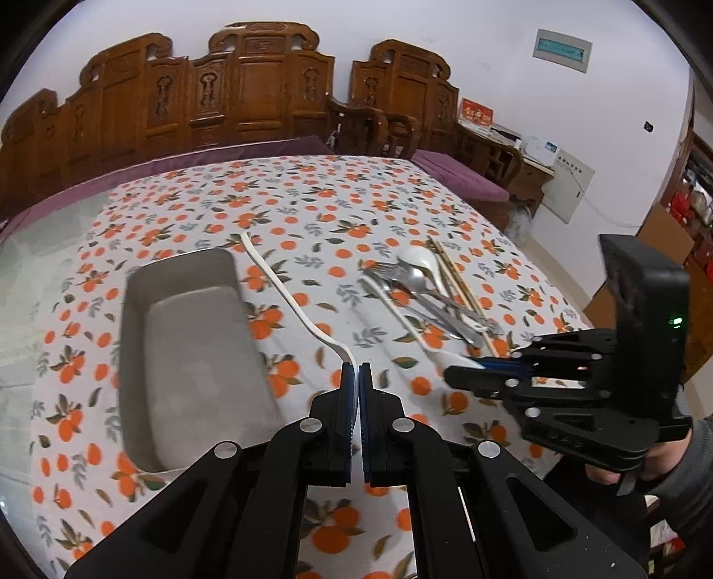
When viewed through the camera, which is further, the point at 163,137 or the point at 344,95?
the point at 344,95

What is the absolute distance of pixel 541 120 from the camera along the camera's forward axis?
48.69 inches

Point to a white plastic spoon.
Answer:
(284, 291)

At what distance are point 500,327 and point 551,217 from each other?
1.700m

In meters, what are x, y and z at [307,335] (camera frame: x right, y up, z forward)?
(-0.049, -0.033, 0.272)

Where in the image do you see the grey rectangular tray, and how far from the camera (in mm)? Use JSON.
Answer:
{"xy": [134, 334], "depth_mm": 198}

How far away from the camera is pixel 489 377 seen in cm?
15.6

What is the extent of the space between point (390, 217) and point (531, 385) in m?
0.397

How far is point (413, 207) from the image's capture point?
1.716 ft

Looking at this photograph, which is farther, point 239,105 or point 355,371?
point 239,105

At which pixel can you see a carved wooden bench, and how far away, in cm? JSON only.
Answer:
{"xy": [263, 89], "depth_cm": 92.3}

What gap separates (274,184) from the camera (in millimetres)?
499

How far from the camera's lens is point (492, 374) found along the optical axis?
0.510 ft

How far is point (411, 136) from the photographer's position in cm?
79.3

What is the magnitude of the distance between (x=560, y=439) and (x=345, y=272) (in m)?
0.298

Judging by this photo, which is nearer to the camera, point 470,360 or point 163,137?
point 470,360

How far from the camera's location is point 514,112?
139.2 cm

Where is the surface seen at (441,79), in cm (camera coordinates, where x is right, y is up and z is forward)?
(50.8, 133.5, 116.6)

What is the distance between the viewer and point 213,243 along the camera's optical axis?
13.59 inches

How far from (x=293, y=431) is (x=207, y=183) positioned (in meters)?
0.570
